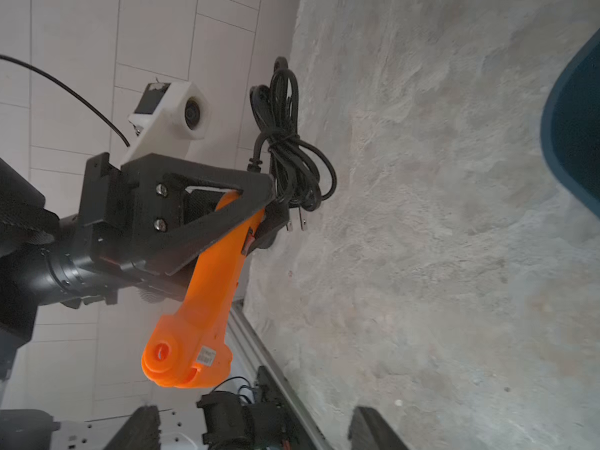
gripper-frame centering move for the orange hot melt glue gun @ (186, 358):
left 37mm; down 48mm
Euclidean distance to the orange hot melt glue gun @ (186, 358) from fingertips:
91mm
